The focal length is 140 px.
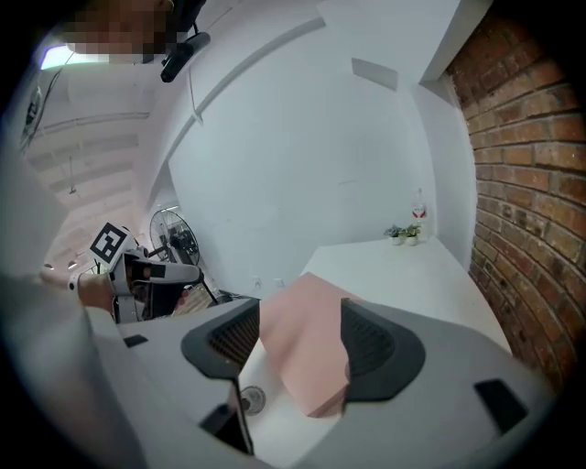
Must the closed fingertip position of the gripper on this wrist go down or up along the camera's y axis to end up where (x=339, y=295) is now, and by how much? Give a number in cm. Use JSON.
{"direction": "down", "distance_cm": 10.8}

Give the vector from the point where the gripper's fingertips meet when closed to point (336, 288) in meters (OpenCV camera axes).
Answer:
(0.122, 0.100, 0.255)

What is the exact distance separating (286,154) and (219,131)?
67.0 cm

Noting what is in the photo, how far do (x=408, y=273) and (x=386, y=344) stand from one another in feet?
1.532

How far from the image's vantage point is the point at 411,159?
50.8 centimetres

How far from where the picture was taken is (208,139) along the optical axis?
97.0cm

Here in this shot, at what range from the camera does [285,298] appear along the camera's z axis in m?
0.380

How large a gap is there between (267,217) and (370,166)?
73.1 cm

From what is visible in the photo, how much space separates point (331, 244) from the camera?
2.815ft

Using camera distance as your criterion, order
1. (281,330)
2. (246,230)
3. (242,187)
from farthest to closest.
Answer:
(246,230) → (242,187) → (281,330)

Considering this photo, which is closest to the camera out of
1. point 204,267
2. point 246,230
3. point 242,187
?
point 242,187

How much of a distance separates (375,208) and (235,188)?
3.261ft

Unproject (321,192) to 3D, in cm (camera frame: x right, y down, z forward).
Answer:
(15.4, -23.0, 77.3)

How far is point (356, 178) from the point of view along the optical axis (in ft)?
2.180

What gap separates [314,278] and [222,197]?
109.7 cm

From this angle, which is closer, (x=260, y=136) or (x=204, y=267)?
(x=260, y=136)

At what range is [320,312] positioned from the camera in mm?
297

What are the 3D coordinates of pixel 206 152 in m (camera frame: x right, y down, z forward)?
(-0.799, -0.726, 1.030)

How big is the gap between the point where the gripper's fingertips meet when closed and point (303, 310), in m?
0.256

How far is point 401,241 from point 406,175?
0.333 metres

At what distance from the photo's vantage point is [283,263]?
1103 millimetres

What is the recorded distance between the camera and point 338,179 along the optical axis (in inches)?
27.83

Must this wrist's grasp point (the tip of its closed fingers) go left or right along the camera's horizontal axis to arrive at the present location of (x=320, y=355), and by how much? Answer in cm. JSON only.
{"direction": "right", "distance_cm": 5.2}

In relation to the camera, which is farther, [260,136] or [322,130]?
[260,136]

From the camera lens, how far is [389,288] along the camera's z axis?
13.82 inches

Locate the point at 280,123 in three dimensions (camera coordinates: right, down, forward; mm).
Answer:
(-87, -661, 710)
